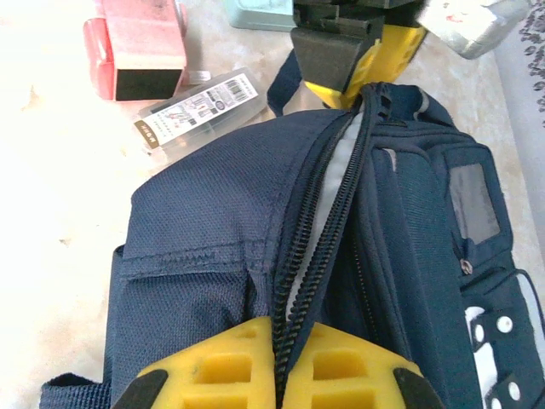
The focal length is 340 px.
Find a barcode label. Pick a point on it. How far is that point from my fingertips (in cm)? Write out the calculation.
Where the fingertips would meet: at (274, 334), depth ≈ 9.3 cm
Barcode label: at (174, 119), depth ≈ 26.5 cm
Ahead = object depth − fingertip depth = 26.5 − 9.3 = 17.2 cm
Right of the fingertips ≈ -7.8 cm
Down from the fingertips ≈ -10.5 cm
Total distance = √(ahead² + right² + down²) = √(17.2² + (-7.8)² + (-10.5)²) = 21.6 cm
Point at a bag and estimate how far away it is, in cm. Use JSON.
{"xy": [266, 244], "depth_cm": 8.9}
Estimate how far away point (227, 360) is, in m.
0.07
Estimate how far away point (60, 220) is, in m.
0.23
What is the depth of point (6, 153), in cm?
22.6
